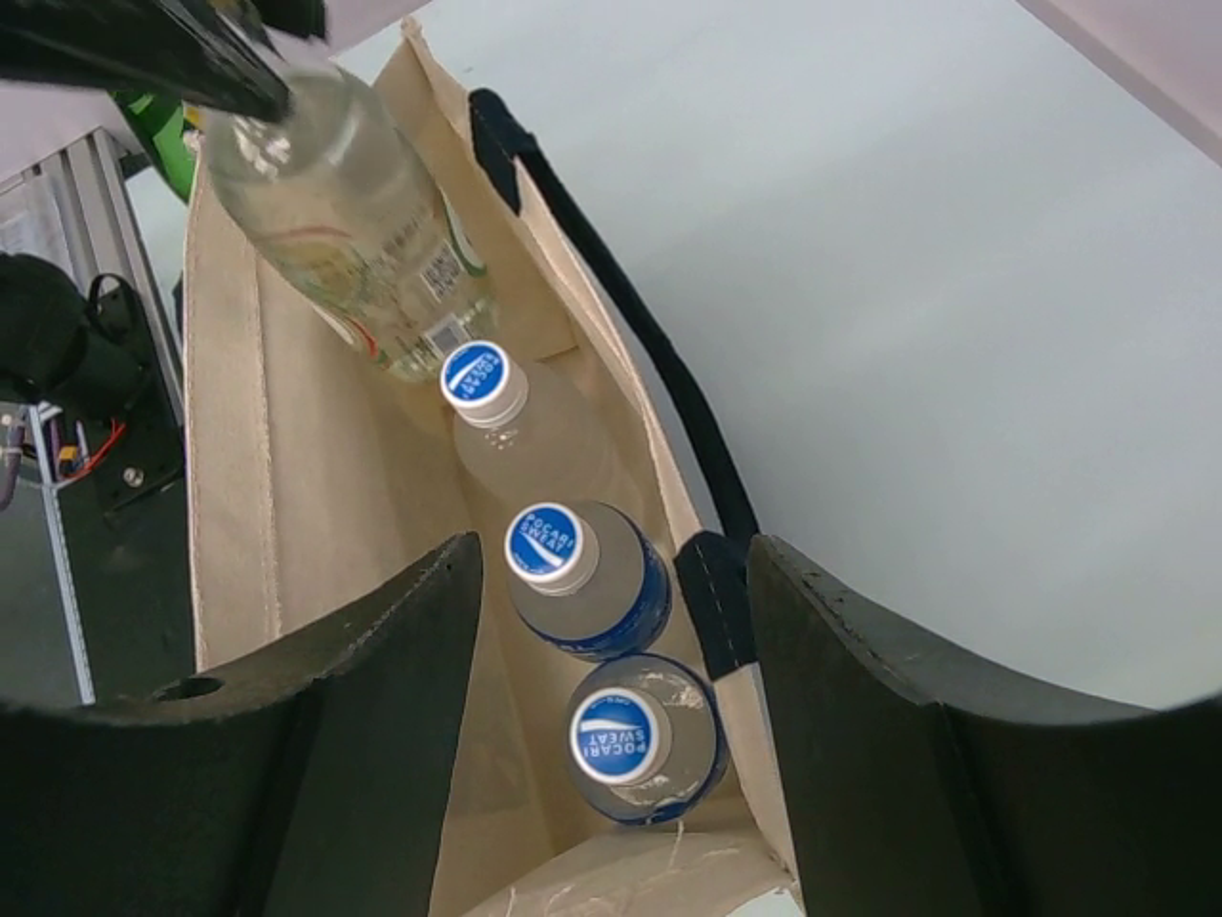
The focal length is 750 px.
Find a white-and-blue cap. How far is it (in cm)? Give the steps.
Location: (485, 386)
Opposite edges: (454, 352), (512, 416)
Size in pixels = sqrt((512 - 454)^2 + (416 - 352)^2) = 86 px
Real size: about 3.4 cm
Depth = focal length * real size / size in pixels = 750 * 3.4 / 86 = 29.7 cm
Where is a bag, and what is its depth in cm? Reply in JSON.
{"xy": [329, 478], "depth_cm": 31.3}
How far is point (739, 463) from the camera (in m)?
0.479
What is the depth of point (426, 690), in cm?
10.6
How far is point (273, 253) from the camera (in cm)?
24.9
